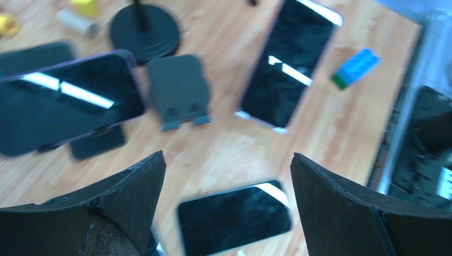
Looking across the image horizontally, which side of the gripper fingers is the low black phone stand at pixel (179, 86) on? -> left
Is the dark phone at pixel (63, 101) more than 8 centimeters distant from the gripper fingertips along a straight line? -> yes
